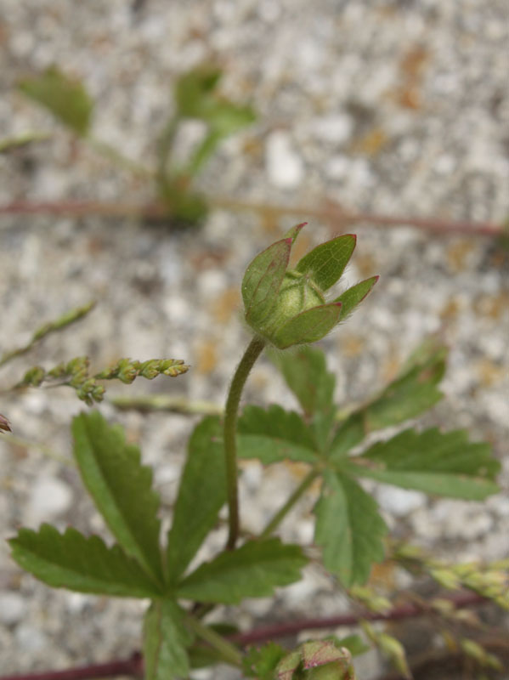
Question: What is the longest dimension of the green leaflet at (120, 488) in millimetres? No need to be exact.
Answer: Approximately 19 millimetres.

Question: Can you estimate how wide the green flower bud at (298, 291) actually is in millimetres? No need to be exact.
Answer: Approximately 11 millimetres.

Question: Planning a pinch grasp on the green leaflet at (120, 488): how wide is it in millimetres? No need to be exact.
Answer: Approximately 7 millimetres.

